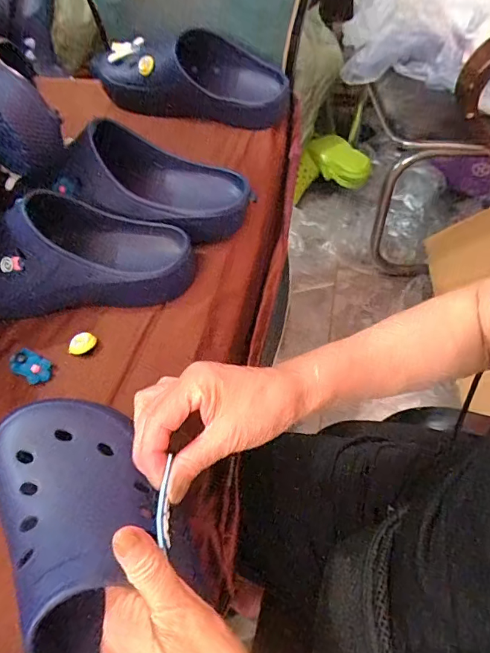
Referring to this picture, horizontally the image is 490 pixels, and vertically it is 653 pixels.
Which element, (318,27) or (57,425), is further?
(318,27)

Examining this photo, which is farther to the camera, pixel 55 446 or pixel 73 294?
pixel 73 294

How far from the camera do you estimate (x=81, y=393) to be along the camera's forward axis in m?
0.399

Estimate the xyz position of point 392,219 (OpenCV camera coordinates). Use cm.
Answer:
(45.2, -32.8, 136.9)

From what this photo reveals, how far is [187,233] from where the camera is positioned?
464 millimetres

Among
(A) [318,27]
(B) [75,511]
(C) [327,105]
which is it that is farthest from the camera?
(C) [327,105]

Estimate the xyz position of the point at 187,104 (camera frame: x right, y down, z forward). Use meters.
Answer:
(-0.081, -0.317, 0.639)

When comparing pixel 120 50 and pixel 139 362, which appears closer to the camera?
pixel 139 362

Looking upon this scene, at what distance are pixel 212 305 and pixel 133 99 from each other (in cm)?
40.2

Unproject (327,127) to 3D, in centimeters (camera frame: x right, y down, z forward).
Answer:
(31.8, -76.9, 172.3)

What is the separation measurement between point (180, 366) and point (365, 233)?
1.064 meters

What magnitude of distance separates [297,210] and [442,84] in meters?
0.558

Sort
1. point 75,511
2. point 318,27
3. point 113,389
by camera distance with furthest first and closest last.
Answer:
point 318,27, point 113,389, point 75,511

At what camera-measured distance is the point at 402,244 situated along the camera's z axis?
50.55 inches

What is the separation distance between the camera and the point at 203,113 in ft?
2.117

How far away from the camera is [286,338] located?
45.57 inches

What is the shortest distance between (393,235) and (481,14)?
1.985 ft

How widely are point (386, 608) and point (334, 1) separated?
144.9 cm

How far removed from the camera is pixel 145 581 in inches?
9.00

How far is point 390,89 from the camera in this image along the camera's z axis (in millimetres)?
936

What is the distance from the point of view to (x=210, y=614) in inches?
9.22

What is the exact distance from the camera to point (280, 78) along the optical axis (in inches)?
24.19

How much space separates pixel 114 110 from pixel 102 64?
65 millimetres
